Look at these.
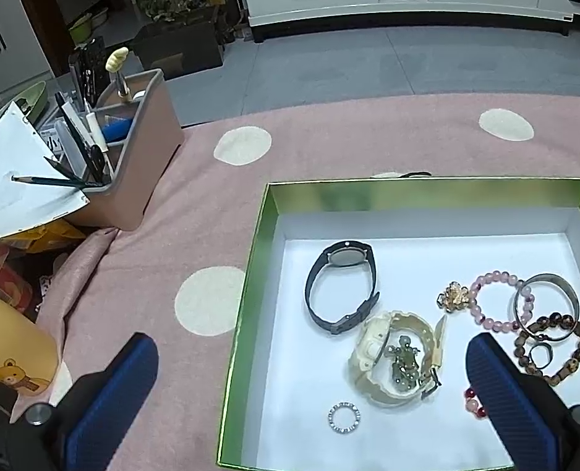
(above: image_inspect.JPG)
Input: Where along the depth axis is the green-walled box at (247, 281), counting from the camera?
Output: It's about 24.1 centimeters away.
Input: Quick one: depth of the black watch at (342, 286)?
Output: It's about 30.8 centimeters away.
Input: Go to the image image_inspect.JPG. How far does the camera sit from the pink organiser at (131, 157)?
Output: It's 37.2 centimeters away.
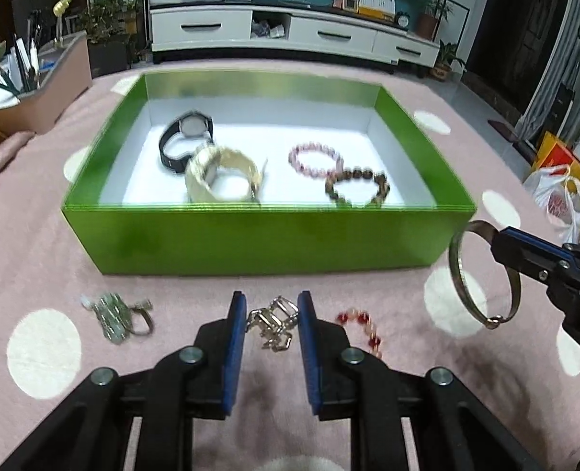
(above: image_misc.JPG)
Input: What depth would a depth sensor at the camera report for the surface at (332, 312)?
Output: Roughly 20.3 centimeters from the viewpoint.
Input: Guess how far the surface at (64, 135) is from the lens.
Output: That's 28.4 centimeters.
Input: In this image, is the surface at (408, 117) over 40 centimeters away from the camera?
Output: nope
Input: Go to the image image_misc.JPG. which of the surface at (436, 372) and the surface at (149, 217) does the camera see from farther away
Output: It's the surface at (149, 217).
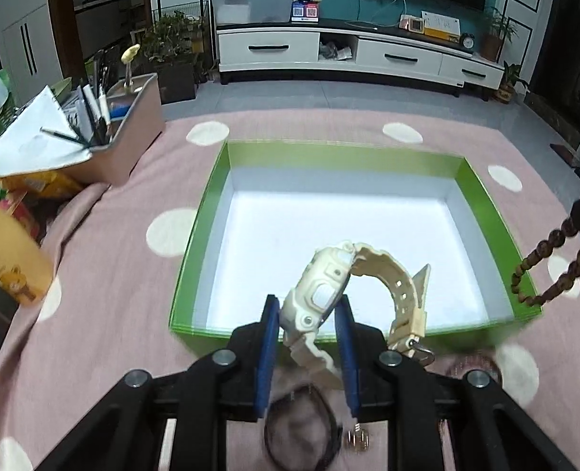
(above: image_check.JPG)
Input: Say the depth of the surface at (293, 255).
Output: Its depth is about 28.9 centimeters.
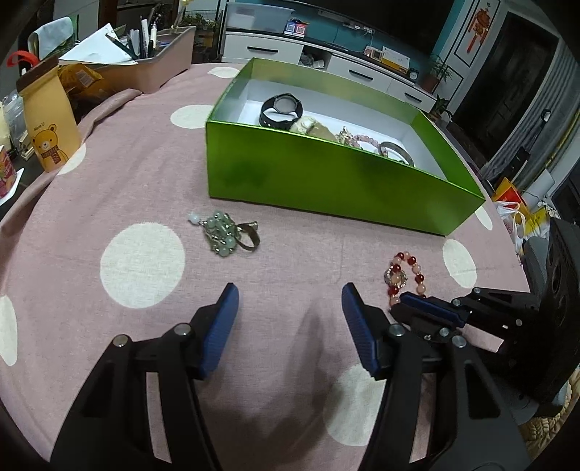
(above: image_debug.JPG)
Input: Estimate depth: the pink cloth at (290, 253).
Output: I'd say 17.0 centimeters.
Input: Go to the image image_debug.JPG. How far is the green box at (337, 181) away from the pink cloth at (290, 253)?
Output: Just about 6.6 centimeters.
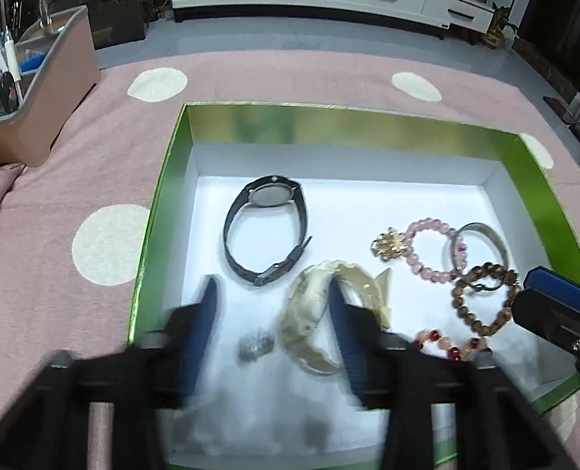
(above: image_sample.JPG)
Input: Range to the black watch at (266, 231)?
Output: 22.0 centimeters from the camera.
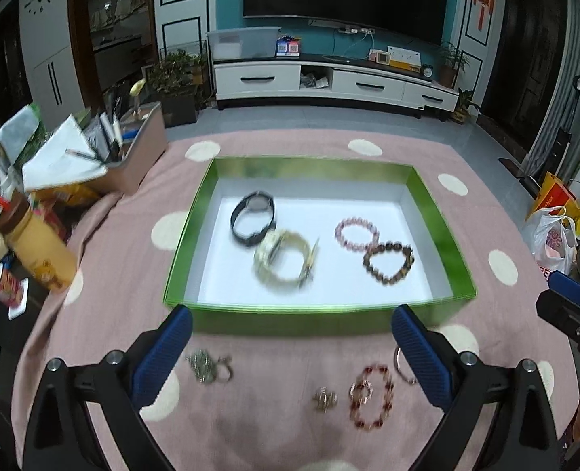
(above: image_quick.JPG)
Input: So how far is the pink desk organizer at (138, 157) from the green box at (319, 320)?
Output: approx 39.1 centimeters
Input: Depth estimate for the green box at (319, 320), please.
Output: It's 18.7 centimeters away.
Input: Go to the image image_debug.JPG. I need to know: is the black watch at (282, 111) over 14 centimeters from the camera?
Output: yep
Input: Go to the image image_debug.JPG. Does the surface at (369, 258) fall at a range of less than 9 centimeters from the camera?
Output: nope
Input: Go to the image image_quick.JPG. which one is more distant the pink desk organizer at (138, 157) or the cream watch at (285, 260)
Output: My answer is the pink desk organizer.
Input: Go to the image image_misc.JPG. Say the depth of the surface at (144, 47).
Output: The surface at (144, 47) sits about 141.8 centimeters away.
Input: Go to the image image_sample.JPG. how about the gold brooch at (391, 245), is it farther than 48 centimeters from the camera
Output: nope
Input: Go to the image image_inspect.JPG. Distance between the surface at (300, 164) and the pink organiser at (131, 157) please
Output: Approximately 18.4 centimeters.
